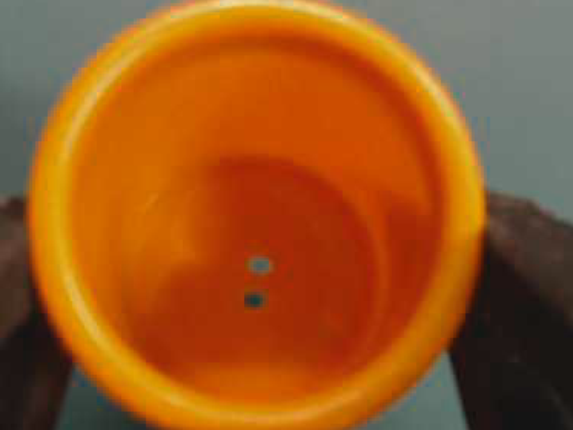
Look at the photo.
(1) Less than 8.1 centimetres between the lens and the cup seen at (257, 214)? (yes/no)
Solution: no
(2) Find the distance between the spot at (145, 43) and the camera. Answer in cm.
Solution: 12.6
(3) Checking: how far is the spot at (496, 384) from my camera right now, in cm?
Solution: 12.3
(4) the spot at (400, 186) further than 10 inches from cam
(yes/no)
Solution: no
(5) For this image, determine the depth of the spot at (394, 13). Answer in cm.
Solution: 20.1
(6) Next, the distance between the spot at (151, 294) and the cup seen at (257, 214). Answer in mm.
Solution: 22
